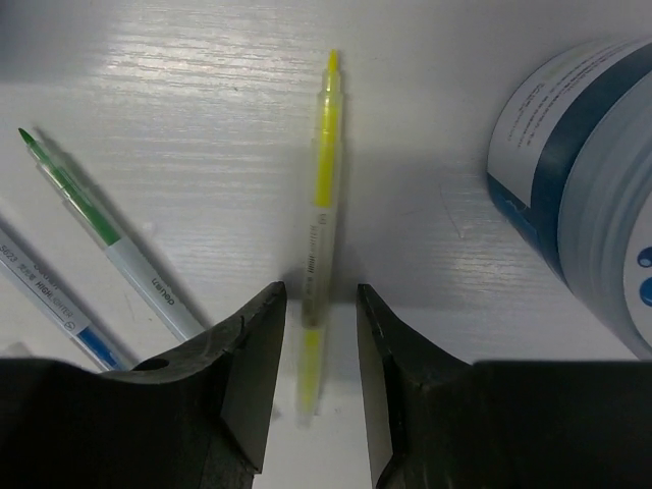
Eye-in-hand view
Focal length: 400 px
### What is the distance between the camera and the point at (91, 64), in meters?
0.122 m or so.

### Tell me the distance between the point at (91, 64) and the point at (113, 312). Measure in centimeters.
The distance is about 9.2 cm.

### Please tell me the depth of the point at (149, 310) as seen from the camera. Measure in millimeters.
Its depth is about 159 mm.

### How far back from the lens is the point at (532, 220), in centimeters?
Looks like 9.6 cm.

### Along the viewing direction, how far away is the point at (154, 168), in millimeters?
It's roughly 135 mm from the lens.

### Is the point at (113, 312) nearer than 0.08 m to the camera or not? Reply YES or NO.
NO

